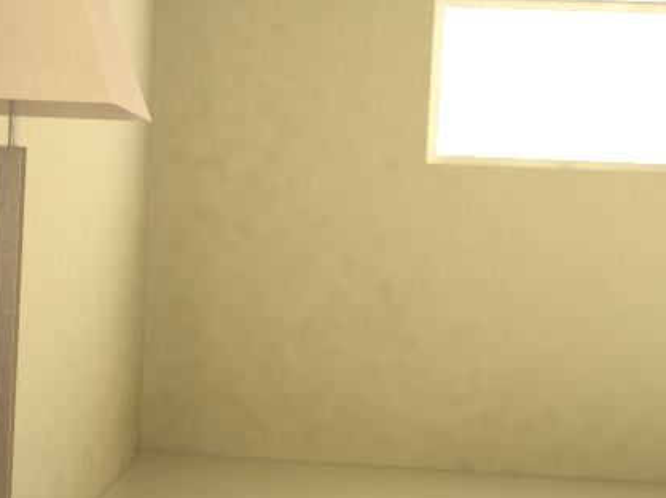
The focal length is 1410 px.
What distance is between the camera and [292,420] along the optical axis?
713 centimetres

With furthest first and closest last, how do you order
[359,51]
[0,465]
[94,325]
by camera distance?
[359,51] > [94,325] > [0,465]

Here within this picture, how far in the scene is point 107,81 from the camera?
2.64m

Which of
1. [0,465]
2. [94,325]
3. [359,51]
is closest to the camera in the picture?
[0,465]

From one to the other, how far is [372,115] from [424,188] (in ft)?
1.47

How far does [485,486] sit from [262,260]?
1.56 meters

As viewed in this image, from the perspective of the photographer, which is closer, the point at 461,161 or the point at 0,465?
the point at 0,465

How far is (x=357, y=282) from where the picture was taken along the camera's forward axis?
23.3ft

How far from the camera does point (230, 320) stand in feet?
23.4

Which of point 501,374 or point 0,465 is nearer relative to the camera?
point 0,465

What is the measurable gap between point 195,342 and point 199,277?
0.33 metres

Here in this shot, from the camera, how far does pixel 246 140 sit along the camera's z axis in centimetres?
711

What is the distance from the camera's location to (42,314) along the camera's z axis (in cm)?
466

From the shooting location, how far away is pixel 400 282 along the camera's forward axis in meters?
7.11

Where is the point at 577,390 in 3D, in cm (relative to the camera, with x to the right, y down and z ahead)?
(121, 71, 711)

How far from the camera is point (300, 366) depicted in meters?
7.13

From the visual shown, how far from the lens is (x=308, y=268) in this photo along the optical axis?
712 cm

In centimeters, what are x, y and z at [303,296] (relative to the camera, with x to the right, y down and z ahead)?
(-15, 24, 712)

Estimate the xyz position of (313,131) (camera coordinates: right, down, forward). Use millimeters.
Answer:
(-103, -587, 7100)

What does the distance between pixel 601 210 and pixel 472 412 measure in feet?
3.88

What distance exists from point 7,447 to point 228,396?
4.28 meters

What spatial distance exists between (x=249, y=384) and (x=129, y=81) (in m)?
4.30
